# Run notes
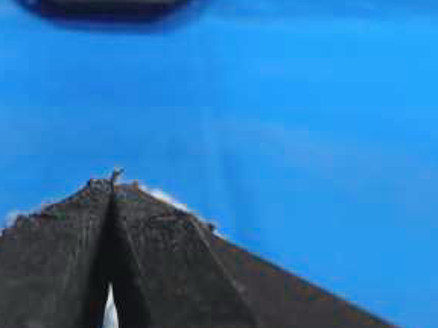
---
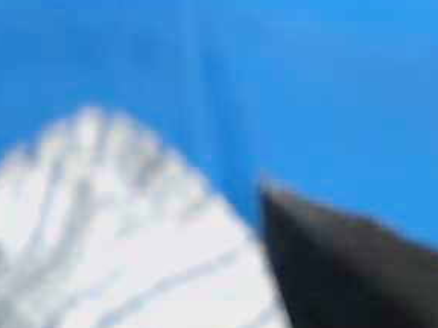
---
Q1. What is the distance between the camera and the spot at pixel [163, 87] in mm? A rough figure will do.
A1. It's 467 mm away.

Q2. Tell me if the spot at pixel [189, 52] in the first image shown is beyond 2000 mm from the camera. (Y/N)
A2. N

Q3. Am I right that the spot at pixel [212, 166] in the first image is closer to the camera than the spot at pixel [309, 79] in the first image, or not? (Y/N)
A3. Y

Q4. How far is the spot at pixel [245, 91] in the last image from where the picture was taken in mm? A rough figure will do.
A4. 471 mm, roughly.

